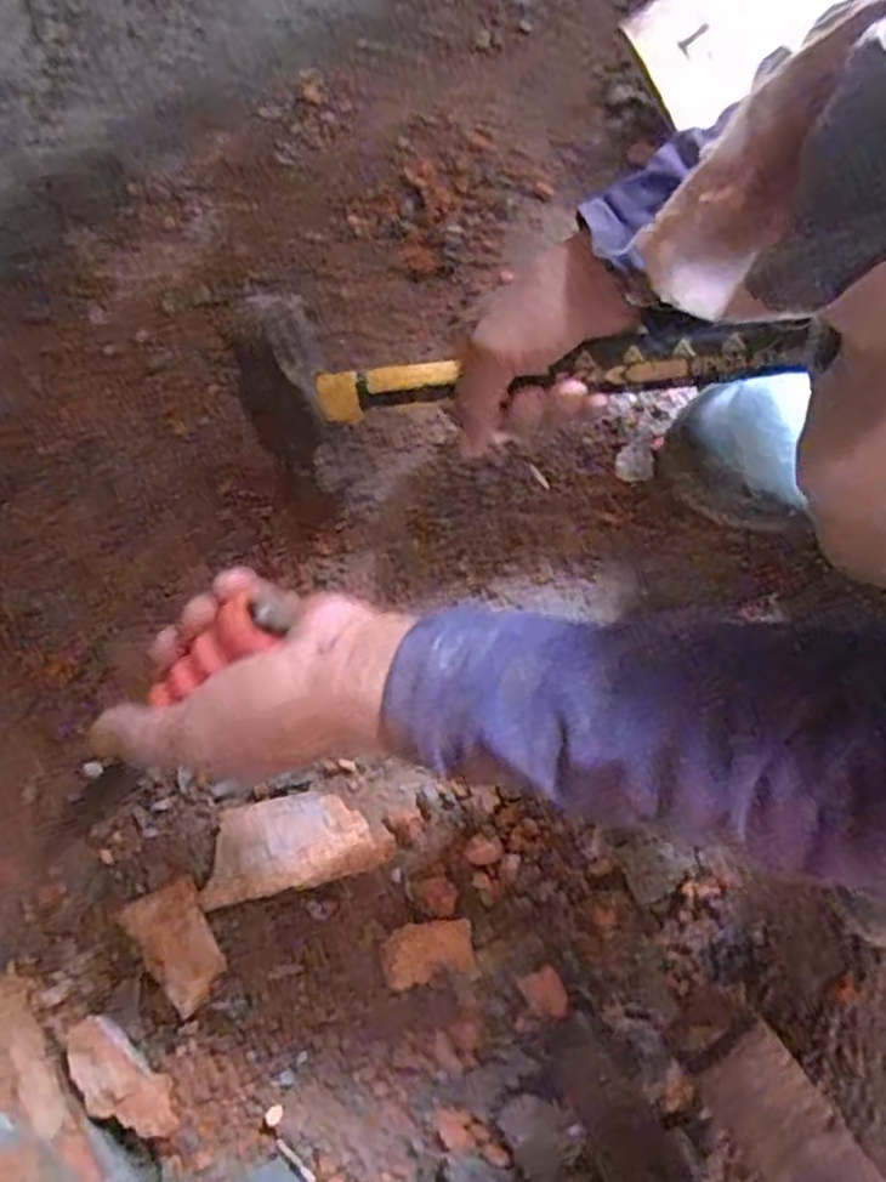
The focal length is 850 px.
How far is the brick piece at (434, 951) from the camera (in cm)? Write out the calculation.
Opposite edges: (382, 964), (472, 940)
Actual span ≈ 5.5 cm
Span in the image = √((472 - 382)² + (964 - 940)²) = 93 px
Depth = focal length · actual span / span in the image = 850 · 5.5 / 93 = 50.3 cm
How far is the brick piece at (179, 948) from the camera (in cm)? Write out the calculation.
Opposite edges: (134, 901), (196, 1011)
Actual span ≈ 7.4 cm
Span in the image = √((196 - 134)² + (1011 - 901)²) = 126 px
Depth = focal length · actual span / span in the image = 850 · 7.4 / 126 = 49.9 cm
